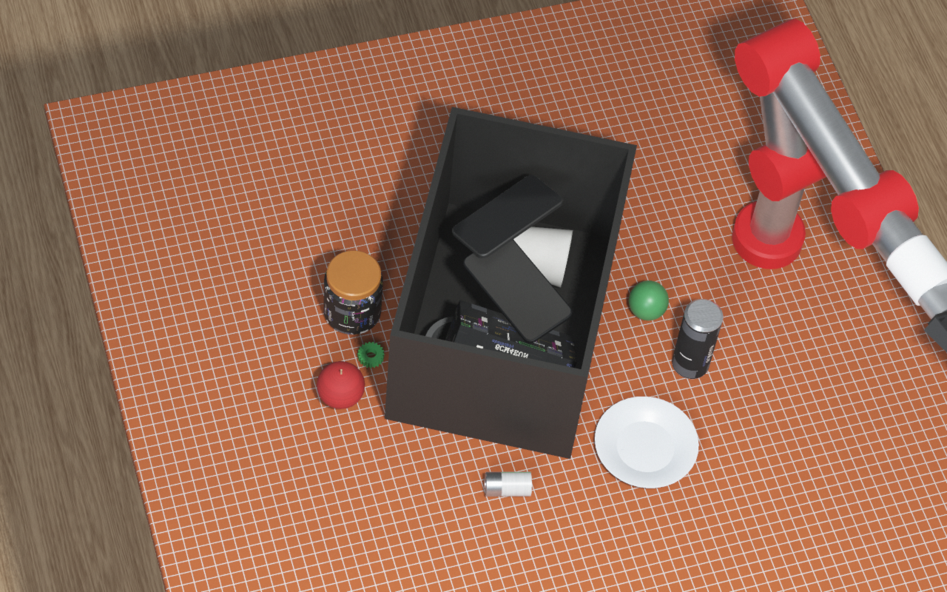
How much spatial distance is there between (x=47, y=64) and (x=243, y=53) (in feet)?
1.254

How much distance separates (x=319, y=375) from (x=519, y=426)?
282 mm

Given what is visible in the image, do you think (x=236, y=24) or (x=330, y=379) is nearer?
(x=330, y=379)

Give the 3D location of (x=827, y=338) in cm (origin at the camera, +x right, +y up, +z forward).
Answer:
(50.2, -6.0, 337.4)

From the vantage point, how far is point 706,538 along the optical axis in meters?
3.191

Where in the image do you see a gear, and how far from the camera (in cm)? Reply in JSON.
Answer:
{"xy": [371, 360], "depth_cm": 329.3}

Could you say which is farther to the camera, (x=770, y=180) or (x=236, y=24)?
(x=236, y=24)

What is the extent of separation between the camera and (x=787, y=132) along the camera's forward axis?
3.230 meters

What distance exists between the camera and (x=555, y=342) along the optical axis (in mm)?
3218

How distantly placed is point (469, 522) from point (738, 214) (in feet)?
2.060

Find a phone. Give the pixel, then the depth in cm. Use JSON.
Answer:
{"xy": [507, 216], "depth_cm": 325.8}

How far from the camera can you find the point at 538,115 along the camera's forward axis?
11.656ft

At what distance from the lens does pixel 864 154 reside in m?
3.153

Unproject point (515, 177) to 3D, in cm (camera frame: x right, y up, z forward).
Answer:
(5.9, 16.8, 336.5)

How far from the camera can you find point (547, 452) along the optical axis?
324.1 cm

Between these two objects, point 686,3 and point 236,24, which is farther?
point 236,24

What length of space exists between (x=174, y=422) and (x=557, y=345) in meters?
0.530

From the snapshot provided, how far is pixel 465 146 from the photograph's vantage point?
10.925ft

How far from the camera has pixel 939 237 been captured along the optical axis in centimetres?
456.6
